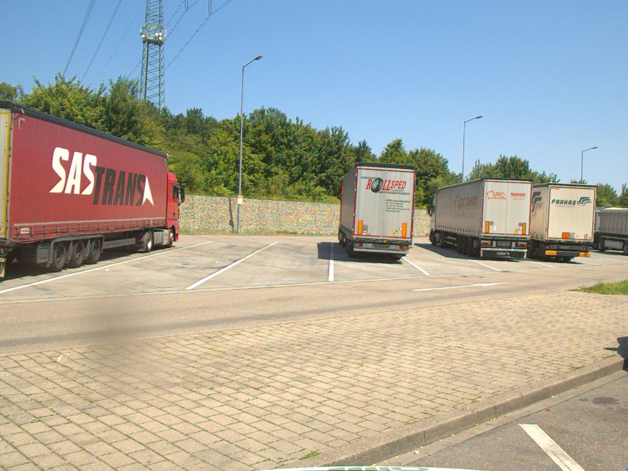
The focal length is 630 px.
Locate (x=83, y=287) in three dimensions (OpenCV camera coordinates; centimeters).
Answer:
(-534, 116, 1502)

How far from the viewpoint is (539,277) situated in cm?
2151

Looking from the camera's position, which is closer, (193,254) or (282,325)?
(282,325)

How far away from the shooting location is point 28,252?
54.6 ft

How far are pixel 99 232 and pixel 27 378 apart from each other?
15383mm

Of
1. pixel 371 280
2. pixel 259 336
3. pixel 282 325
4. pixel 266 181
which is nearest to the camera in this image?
pixel 259 336

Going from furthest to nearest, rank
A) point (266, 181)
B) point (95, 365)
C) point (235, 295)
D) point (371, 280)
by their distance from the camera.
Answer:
point (266, 181), point (371, 280), point (235, 295), point (95, 365)

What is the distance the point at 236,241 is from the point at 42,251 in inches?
863

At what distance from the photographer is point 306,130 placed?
2345 inches

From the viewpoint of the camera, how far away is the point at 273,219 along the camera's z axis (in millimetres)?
51421

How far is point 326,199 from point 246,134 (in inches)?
353

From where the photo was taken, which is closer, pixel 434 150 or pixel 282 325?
pixel 282 325

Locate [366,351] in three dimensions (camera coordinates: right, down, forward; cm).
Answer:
(61, 129, 738)

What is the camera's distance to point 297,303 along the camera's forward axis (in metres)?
12.9

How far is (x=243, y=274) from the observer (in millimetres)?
19544

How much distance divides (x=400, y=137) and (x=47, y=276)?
5647cm

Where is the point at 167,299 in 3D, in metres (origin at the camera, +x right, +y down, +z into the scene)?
(-3.06, 1.28, 13.46)

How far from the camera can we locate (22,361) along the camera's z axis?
6339 mm

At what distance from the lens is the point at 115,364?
254 inches

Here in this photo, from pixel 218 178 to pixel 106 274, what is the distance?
33088 millimetres

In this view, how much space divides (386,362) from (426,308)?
444 centimetres

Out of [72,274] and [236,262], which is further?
[236,262]

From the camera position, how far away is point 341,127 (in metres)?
63.2
